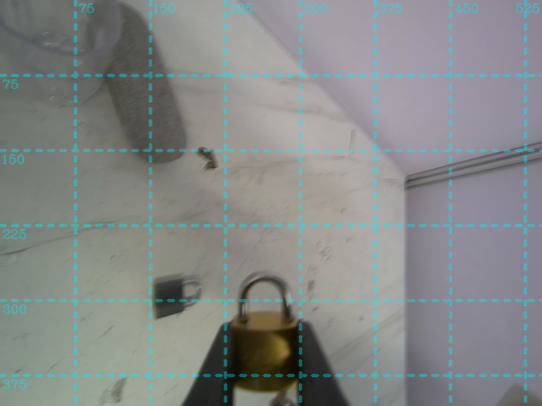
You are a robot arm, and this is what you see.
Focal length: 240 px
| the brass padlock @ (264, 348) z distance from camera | 73 mm |
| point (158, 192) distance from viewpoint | 272 mm |
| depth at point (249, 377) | 68 mm |
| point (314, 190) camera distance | 447 mm |
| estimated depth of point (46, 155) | 215 mm |
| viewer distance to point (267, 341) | 73 mm |
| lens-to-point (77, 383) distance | 205 mm |
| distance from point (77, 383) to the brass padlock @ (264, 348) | 235 mm |
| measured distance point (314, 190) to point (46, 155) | 367 mm |
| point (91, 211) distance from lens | 230 mm |
